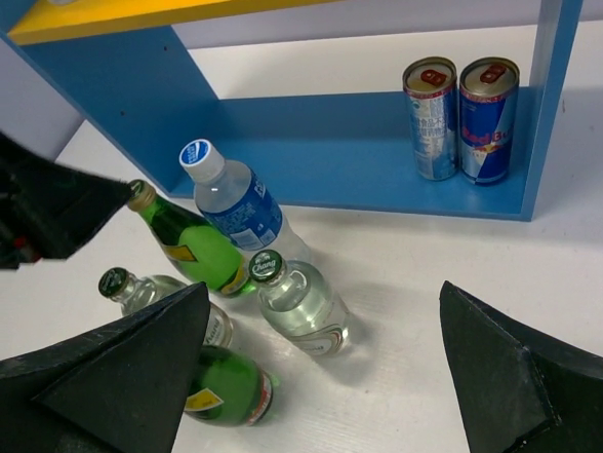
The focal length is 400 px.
Is the green cap @ [265, 266] beyond where the jaws end up after a 22 centimetres advance along their pointing direction? Yes or no? -> No.
By how much, and which way, is the Pocari bottle @ [231, 195] off to the side of the gripper? A rough figure will do. Write numbers in words. -> Left: nine centimetres.
How distant is the green bottle @ [203, 256] from the gripper fingertips? A rough figure will do. Write numbers in words. -> Thirty centimetres.
how far do the fingers have to go forward to get to the blue label @ [251, 223]
A rough figure will do. Write numbers in words. -> Seventeen centimetres.
what sideways move puts the gripper in line with the blue label @ [251, 223]? A rough figure will do. Write numbers in words. -> Left: seven centimetres.
I need the approach-axis distance from the fingertips to the Pocari bottle @ [231, 195]. A rough figure will do. Write numbers in words. -> Seventeen centimetres.
